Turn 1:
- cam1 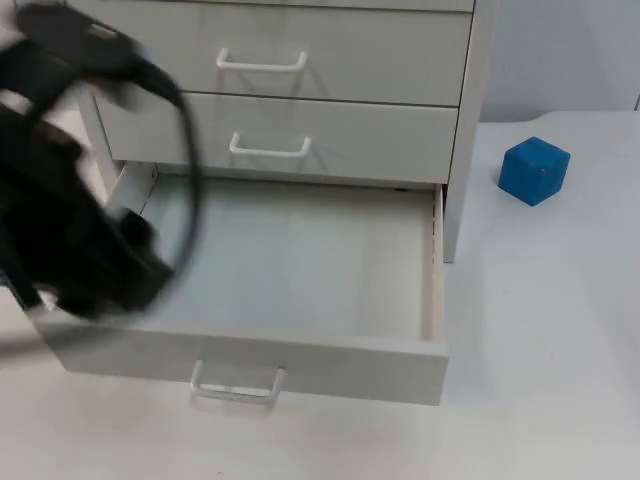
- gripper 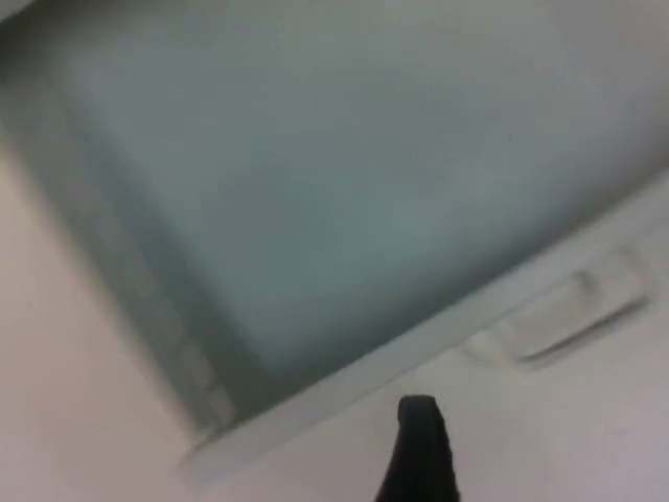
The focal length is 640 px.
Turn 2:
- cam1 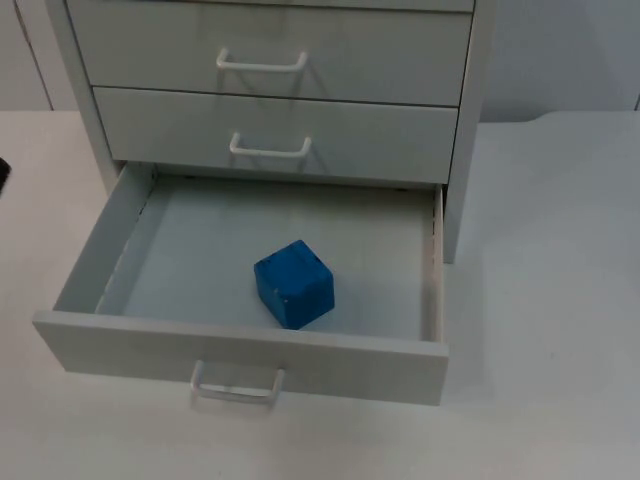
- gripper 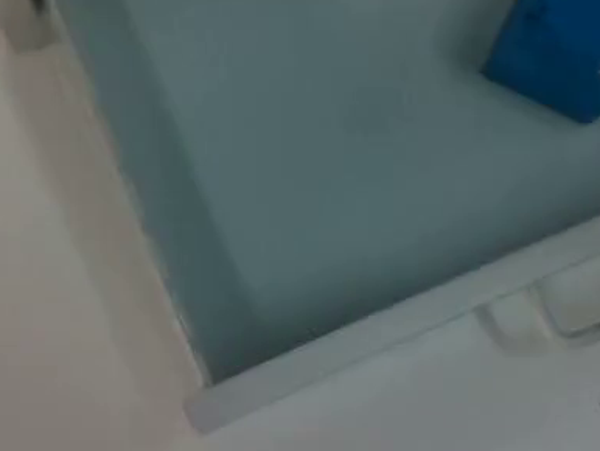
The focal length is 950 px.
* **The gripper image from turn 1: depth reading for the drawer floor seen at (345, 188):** 30.8 cm.
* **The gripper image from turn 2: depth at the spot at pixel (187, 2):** 40.4 cm.
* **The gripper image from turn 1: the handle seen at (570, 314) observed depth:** 28.5 cm.
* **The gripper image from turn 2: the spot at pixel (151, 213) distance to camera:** 38.1 cm.
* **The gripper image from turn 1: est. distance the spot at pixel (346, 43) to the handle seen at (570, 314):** 16.9 cm.
